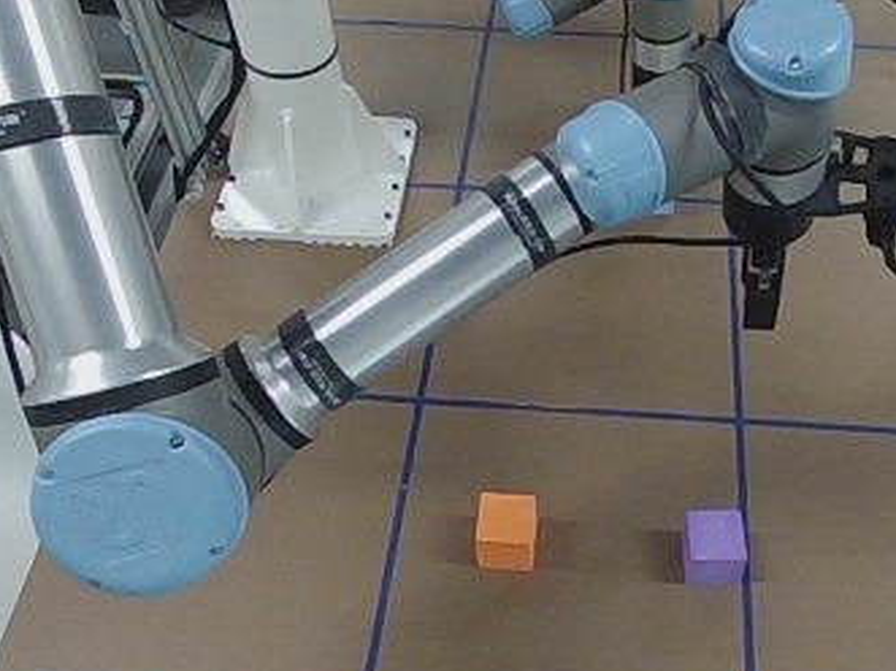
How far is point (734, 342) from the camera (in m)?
1.306
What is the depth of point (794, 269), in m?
1.382
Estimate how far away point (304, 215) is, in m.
1.402
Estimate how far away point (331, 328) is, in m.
0.739
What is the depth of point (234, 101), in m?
1.380
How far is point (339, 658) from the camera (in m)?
1.056
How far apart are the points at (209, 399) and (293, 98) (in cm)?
81.1
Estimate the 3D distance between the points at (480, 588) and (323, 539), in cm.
19.2
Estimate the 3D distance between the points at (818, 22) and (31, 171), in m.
0.467
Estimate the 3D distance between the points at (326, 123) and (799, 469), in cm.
77.5
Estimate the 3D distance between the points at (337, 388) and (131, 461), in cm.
20.2
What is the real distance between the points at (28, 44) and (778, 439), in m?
0.902
